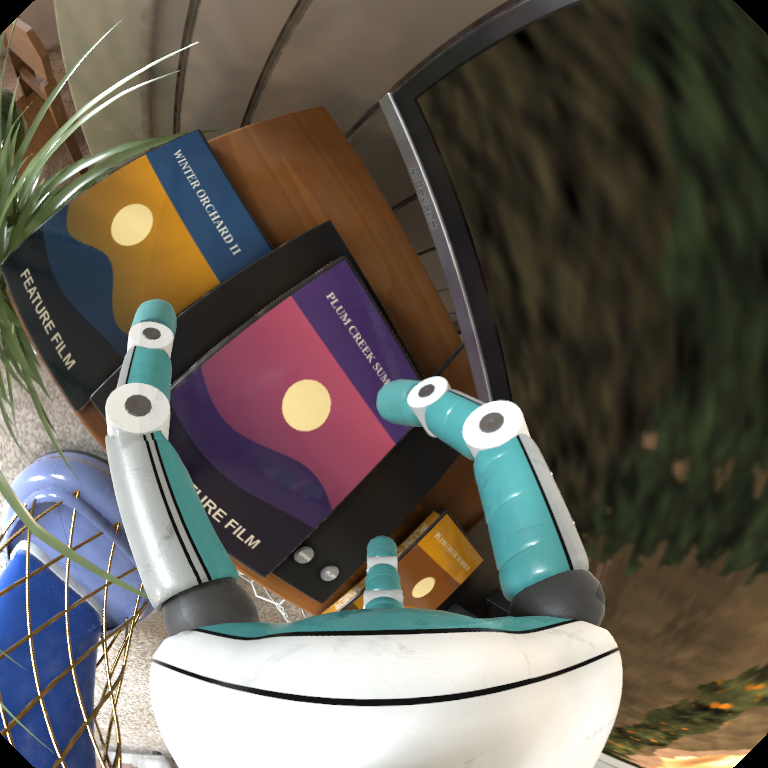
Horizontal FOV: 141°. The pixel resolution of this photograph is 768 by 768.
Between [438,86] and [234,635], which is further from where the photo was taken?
[438,86]

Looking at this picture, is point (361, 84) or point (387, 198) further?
point (387, 198)

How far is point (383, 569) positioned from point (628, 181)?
210mm

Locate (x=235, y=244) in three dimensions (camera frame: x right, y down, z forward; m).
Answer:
(-0.107, -0.100, 0.192)

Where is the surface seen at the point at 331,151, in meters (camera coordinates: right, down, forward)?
(-0.050, -0.220, 0.237)

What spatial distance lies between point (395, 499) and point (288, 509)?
0.330 ft

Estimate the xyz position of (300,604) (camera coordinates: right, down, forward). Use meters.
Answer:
(-0.085, 0.225, 0.257)

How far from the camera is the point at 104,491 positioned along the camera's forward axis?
530mm

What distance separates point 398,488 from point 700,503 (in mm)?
224

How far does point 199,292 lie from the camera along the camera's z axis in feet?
0.599

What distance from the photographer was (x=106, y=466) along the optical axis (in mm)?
609

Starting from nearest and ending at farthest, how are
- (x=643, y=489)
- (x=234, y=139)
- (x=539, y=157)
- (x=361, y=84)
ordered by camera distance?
(x=539, y=157)
(x=643, y=489)
(x=234, y=139)
(x=361, y=84)

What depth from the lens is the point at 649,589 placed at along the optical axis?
0.133 metres

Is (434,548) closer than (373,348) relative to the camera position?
No

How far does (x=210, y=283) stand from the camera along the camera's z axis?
0.611 ft

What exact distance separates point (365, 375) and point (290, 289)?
7.7 centimetres

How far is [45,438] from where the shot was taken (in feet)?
1.723

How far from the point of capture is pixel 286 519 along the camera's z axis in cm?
18.6

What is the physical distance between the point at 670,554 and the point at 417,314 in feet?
0.980

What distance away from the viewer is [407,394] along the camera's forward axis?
0.382 ft

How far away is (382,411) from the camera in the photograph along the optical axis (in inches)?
4.95

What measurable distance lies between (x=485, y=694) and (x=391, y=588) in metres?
0.127

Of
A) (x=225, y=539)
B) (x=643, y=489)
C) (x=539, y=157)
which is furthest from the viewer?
(x=225, y=539)
